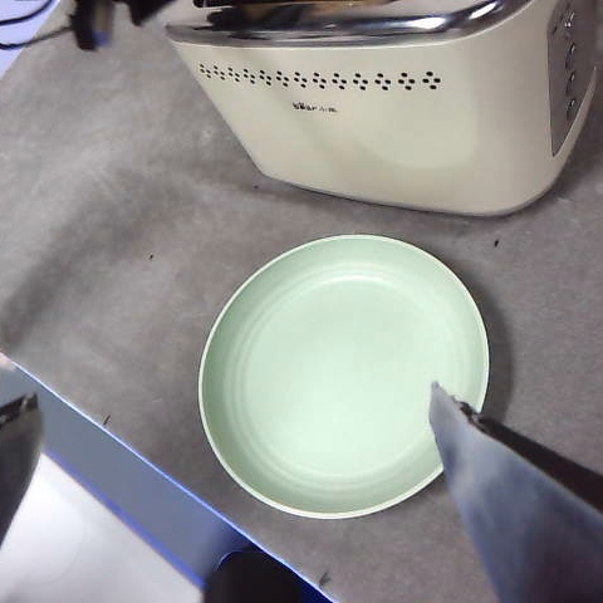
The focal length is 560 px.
**Question:** From the camera's perspective, should a hand pushing the toaster sideways toward the gripper start on its right or left side? Answer in JSON.
**Answer:** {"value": "right"}

**Question:** After giving the photo a quarter turn to the right, is the gripper below or above the toaster? Answer in JSON.
**Answer:** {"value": "above"}

